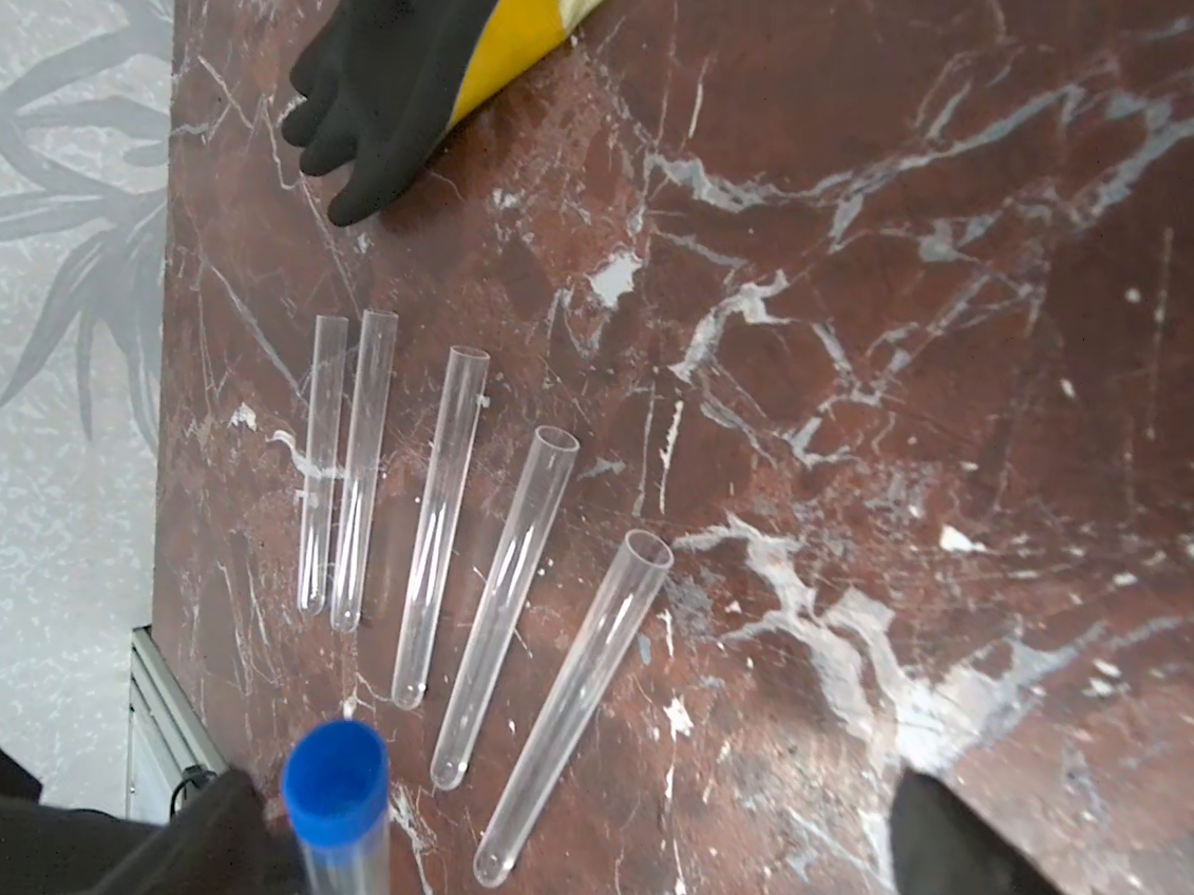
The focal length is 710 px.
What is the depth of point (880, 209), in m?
0.16
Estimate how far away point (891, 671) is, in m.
0.16
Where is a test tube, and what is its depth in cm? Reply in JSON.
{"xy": [639, 569], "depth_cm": 21.8}
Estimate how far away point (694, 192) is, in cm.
20.3
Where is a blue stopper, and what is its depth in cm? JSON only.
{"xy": [336, 772], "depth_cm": 10.9}
